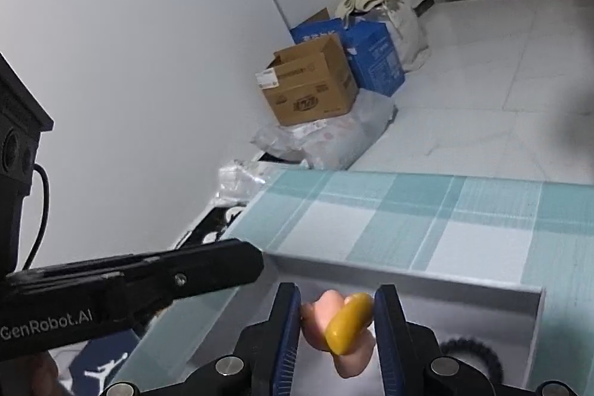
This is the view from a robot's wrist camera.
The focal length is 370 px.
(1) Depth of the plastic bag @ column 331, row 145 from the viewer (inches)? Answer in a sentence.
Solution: Looking through the camera, the plastic bag @ column 331, row 145 is about 42in away.
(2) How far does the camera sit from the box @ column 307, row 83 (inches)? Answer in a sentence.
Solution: Relative to the camera, the box @ column 307, row 83 sits at a depth of 43in.
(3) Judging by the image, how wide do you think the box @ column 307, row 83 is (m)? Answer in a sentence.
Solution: The box @ column 307, row 83 measures 0.29m across.
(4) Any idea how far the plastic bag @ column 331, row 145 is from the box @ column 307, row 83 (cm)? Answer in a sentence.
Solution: The estimated distance from the box @ column 307, row 83 to the plastic bag @ column 331, row 145 is 21cm.
